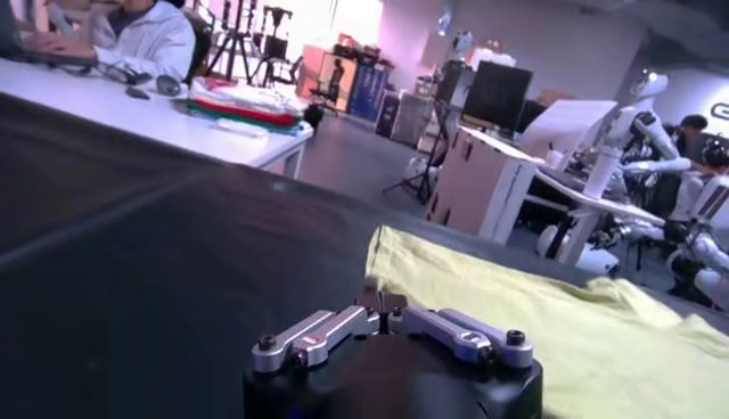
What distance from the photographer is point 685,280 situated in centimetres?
191.2

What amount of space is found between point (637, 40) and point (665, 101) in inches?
45.59

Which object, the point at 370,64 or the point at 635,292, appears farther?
the point at 370,64

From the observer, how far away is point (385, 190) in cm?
373.8

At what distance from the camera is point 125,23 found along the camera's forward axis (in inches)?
58.00

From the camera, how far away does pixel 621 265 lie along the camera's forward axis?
3.21 meters

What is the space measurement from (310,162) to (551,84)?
514.7cm

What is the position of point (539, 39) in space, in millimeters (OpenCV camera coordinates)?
(3038, -2990, 6495)

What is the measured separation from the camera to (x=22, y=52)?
94.0cm

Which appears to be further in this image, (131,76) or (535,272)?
(131,76)

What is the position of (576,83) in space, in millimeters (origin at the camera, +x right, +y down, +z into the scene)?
(3820, -2290, 6714)

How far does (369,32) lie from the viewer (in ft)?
20.02

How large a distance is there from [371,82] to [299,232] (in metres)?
6.30

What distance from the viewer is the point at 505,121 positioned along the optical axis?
7.089ft

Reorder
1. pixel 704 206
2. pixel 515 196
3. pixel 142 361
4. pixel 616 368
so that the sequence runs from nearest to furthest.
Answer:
pixel 142 361, pixel 616 368, pixel 515 196, pixel 704 206

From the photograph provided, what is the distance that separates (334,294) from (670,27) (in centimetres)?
829.3

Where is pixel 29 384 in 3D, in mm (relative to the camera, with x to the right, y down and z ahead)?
(-200, 103, 221)

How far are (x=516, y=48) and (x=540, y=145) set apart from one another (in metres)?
4.87

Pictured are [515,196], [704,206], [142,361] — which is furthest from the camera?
[704,206]

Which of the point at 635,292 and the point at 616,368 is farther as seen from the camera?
the point at 635,292

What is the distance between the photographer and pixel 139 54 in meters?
1.45

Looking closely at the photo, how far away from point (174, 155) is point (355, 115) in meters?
6.17

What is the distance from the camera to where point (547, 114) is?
2.99 meters
